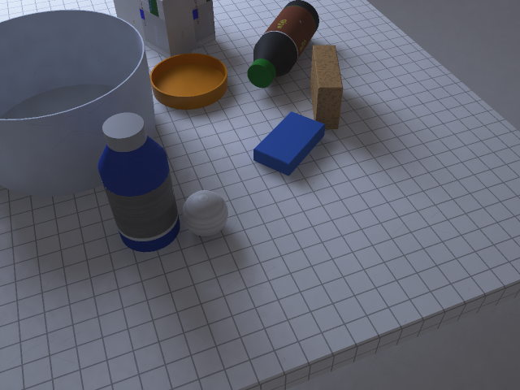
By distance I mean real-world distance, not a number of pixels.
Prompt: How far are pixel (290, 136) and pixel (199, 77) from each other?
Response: 163 mm

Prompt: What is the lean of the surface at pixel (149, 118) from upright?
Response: 4°

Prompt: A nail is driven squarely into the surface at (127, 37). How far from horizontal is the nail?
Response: 1°

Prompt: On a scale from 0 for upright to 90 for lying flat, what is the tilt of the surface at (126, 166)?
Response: 30°

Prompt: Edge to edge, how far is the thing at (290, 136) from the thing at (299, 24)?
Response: 51 mm

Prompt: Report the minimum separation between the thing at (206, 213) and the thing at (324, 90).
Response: 153 mm

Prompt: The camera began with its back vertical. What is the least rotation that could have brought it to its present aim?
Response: 47°

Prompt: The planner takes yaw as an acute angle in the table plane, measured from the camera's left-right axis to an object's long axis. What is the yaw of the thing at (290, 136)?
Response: 57°

